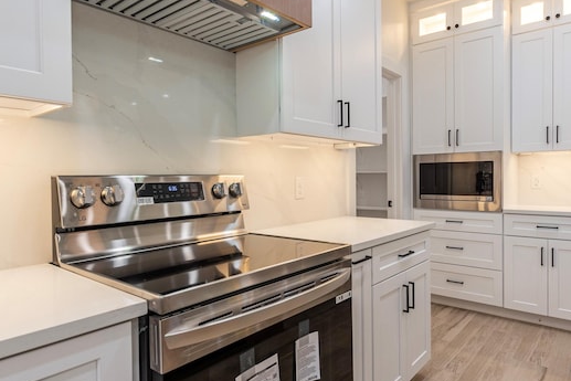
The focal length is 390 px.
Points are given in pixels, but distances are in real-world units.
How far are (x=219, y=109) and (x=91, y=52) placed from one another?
1.86ft

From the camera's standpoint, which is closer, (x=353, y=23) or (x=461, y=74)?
(x=353, y=23)

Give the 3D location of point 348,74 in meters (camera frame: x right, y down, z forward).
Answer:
(0.33, -0.60, 2.02)

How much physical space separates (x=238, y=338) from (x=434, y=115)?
9.78ft

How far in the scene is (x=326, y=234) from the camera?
1.82 meters

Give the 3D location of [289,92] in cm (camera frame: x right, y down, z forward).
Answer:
(2, -42, 169)

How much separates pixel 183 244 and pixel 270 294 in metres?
0.55

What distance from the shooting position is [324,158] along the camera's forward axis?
2.44 m

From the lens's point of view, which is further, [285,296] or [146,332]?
[285,296]

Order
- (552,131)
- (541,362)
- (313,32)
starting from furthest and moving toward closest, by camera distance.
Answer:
(552,131) > (541,362) > (313,32)

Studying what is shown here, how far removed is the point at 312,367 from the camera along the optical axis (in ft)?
4.41

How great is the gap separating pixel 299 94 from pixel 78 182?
93 cm

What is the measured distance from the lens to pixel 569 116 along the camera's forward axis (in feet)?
9.57

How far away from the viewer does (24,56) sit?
971 mm

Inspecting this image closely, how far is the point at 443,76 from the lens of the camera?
337 cm

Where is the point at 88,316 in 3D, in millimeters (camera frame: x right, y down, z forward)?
(-393, 252, 824)

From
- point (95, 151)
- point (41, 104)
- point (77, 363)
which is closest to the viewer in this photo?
point (77, 363)

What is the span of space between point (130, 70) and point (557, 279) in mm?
3120

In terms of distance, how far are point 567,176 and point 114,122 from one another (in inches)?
137

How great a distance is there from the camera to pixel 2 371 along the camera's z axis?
0.73 metres

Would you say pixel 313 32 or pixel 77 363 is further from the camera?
pixel 313 32

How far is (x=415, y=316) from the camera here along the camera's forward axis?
2028mm

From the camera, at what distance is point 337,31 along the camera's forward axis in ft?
6.34
